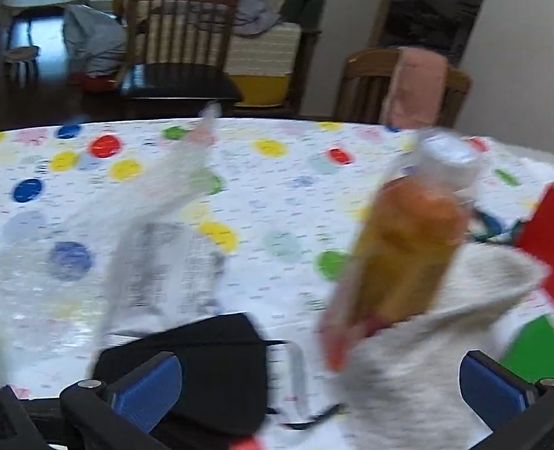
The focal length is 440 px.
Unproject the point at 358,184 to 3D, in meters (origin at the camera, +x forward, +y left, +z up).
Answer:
(0.523, -0.099, 0.050)

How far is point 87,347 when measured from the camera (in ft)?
0.938

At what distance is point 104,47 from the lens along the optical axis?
2069 millimetres

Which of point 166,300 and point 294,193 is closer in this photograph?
point 166,300

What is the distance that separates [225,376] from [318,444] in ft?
0.249

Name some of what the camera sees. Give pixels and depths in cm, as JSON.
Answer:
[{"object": "black mask", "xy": [204, 370], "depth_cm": 26.3}, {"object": "orange bottle", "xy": [407, 249], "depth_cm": 23.3}]

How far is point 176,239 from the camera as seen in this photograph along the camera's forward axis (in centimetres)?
33.3

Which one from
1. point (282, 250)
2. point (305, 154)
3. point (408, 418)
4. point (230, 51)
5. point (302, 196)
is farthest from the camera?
point (230, 51)

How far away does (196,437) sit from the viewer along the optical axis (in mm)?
243

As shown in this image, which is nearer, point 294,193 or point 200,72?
point 294,193

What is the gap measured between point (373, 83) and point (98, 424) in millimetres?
1220

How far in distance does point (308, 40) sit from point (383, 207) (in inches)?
75.63

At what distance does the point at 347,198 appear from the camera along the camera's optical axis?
493 mm

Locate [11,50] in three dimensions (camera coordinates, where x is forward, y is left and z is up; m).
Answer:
(2.346, 1.799, 1.179)

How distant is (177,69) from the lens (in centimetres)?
159.9

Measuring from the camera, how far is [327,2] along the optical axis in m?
1.886

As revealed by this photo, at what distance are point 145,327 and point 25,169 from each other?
28.4cm
